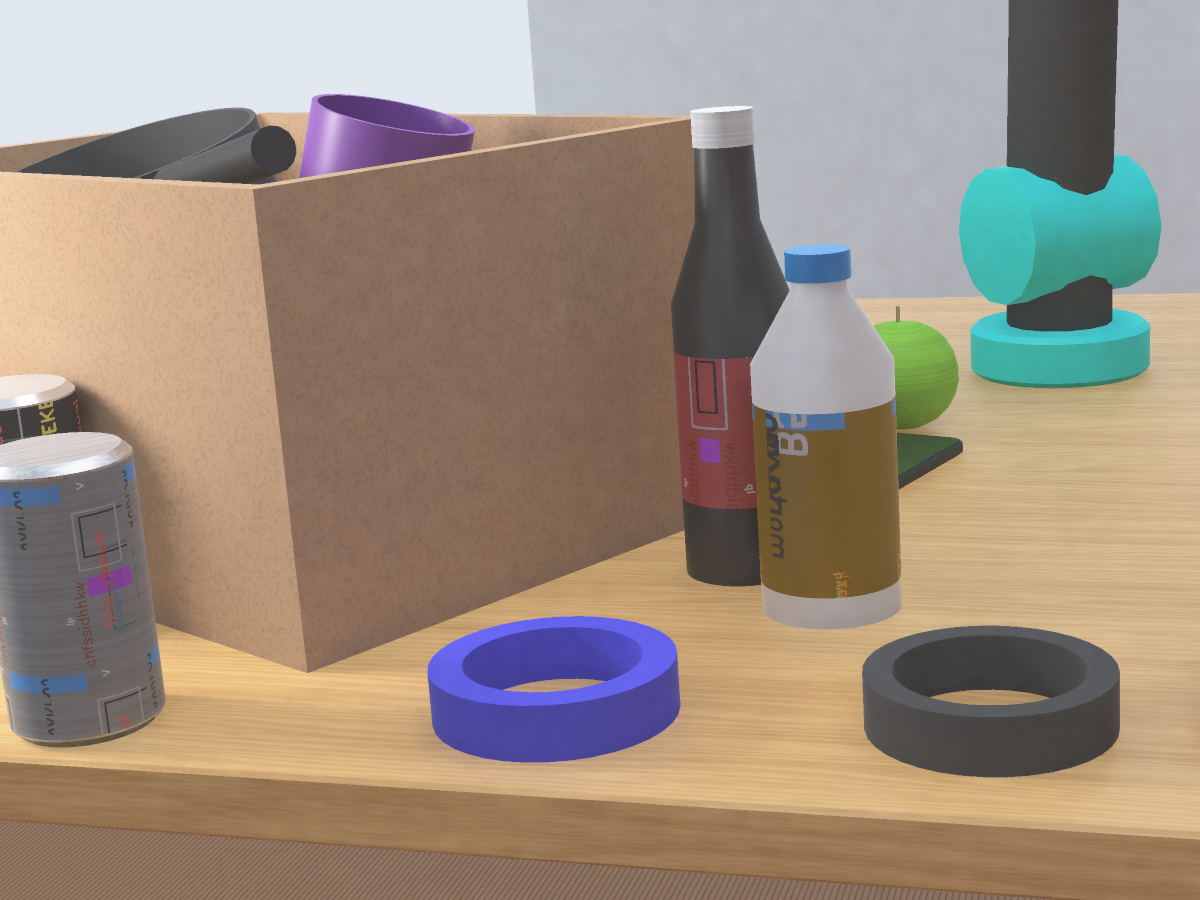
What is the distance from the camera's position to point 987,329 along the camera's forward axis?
4.434 ft

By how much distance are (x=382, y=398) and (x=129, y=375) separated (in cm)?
13.2

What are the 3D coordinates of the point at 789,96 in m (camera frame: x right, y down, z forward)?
(0.554, -1.034, 5.637)

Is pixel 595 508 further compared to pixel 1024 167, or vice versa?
pixel 1024 167

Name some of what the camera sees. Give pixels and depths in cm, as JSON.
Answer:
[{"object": "bottle", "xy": [722, 348], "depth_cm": 92.4}]

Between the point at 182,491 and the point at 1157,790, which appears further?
the point at 182,491

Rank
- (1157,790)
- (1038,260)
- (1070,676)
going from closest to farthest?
(1157,790), (1070,676), (1038,260)

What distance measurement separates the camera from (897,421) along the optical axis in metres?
1.214

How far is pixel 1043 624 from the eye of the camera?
2.861 feet

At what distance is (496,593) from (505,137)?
30.5 cm

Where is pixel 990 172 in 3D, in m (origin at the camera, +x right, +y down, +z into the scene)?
(0.268, -0.190, 1.321)

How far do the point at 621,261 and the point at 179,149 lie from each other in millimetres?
334

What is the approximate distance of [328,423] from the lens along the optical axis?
0.867 m

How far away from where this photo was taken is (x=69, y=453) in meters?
0.797

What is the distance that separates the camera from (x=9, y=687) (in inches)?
31.90

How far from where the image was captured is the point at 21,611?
0.793 metres

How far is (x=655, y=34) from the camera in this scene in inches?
237.51

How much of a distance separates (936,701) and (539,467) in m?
0.297
